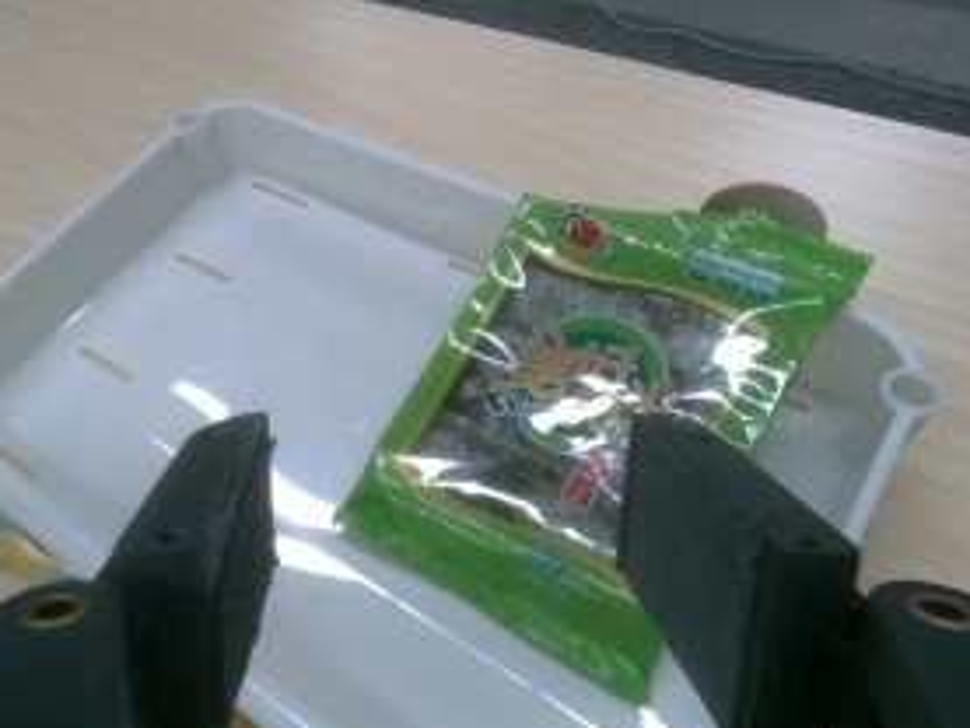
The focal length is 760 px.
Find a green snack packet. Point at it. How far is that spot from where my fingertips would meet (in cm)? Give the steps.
Where the fingertips would meet: pixel (437, 460), depth ≈ 11.2 cm
Green snack packet: pixel (604, 435), depth ≈ 24.1 cm
Ahead = object depth − fingertip depth = 24.1 − 11.2 = 12.9 cm
Right of the fingertips ≈ 6.3 cm
Down from the fingertips ≈ 0.0 cm
Straight-line distance = √(ahead² + right² + down²) = √(12.9² + 6.3² + 0.0²) = 14.4 cm
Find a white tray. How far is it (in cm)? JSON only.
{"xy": [75, 330], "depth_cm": 34.5}
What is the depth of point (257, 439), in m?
0.095
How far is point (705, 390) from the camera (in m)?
0.236
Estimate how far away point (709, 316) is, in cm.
24.3
